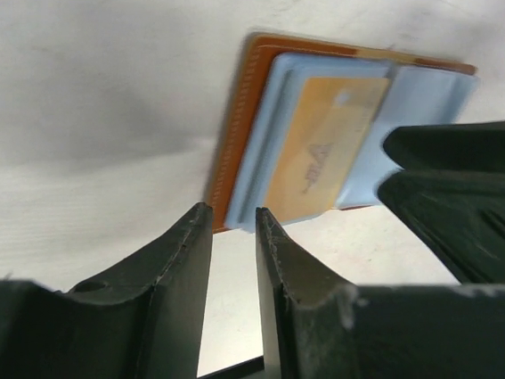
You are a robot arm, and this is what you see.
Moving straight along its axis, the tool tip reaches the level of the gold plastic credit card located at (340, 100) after 59 mm.
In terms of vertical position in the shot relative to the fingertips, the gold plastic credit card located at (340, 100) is further up.
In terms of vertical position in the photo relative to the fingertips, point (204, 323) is further down.
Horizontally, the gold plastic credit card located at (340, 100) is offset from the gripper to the right.
